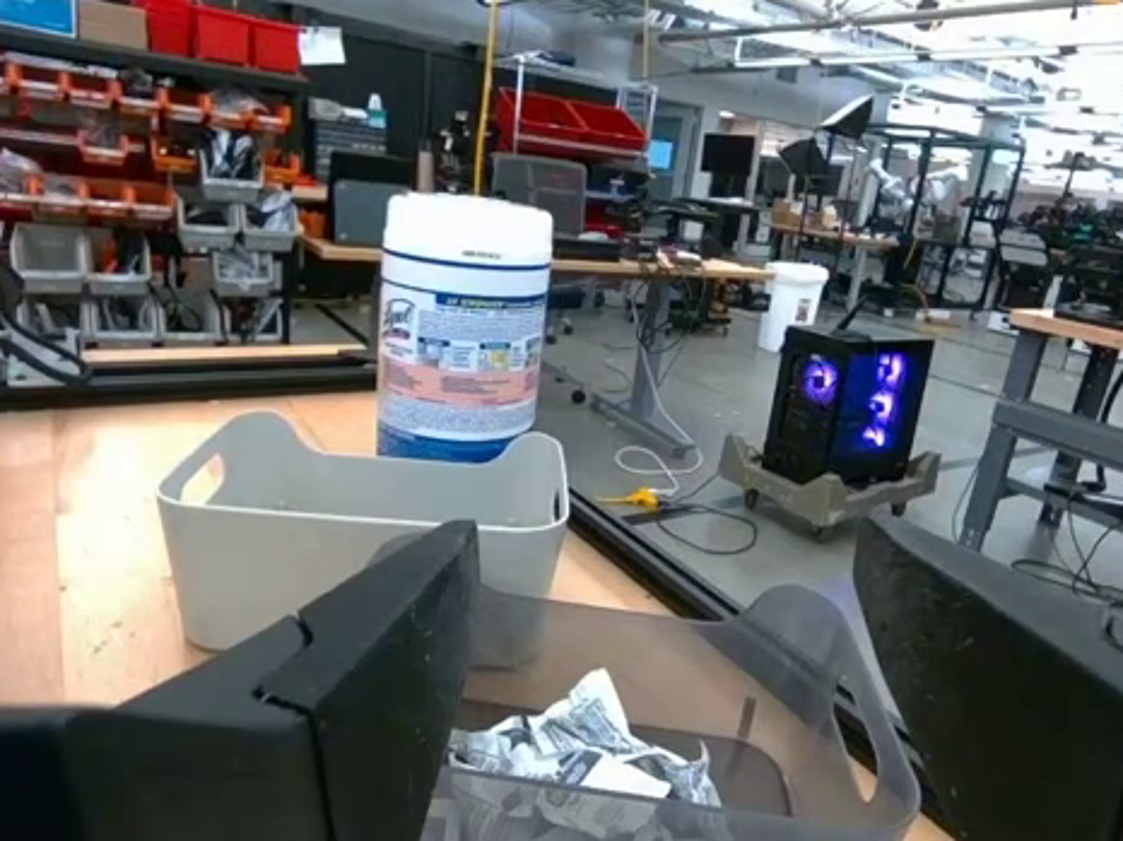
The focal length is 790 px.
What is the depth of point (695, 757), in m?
0.38
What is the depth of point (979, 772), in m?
0.08
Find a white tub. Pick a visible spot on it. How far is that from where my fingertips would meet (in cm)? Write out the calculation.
Where the fingertips would meet: pixel (664, 546), depth ~ 10.9 cm
White tub: pixel (461, 326), depth ~ 49.0 cm
Ahead = object depth - fingertip depth = 49.0 - 10.9 = 38.1 cm
Right of the fingertips ~ -9.0 cm
Down from the fingertips ~ -7.3 cm
Distance = sqrt(ahead**2 + right**2 + down**2) = sqrt(38.1**2 + (-9.0)**2 + (-7.3)**2) = 39.8 cm
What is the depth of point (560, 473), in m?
0.47
